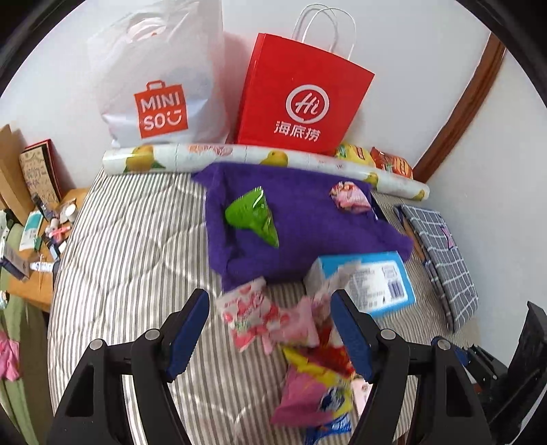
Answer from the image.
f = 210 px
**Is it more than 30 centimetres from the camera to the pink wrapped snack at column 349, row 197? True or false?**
true

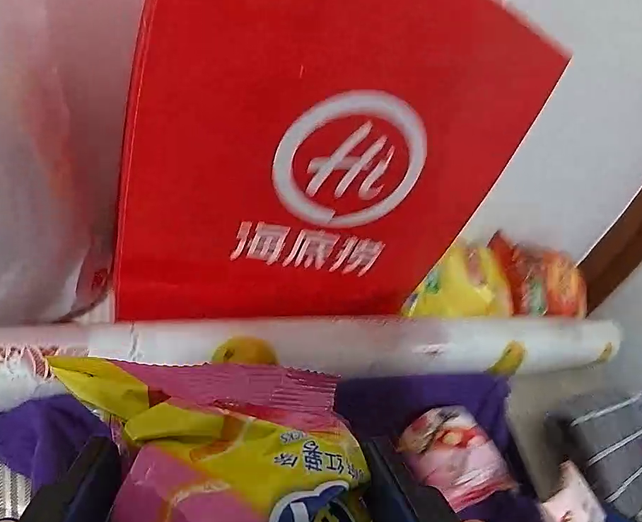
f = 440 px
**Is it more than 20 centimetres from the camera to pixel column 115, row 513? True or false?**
false

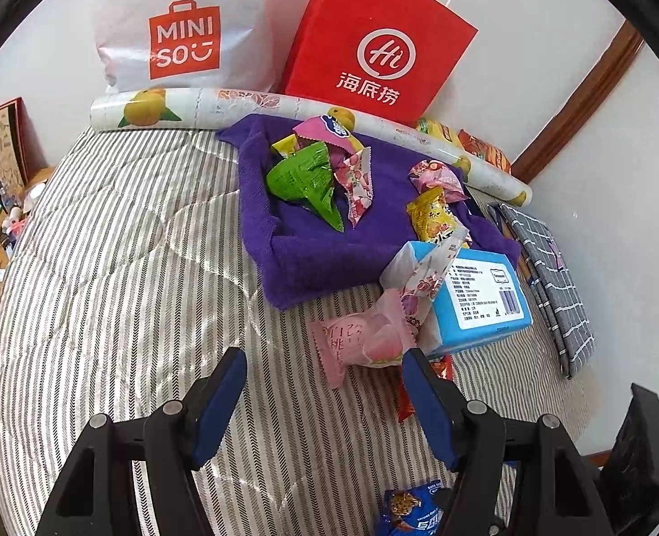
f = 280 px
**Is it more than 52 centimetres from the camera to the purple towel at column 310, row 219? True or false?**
false

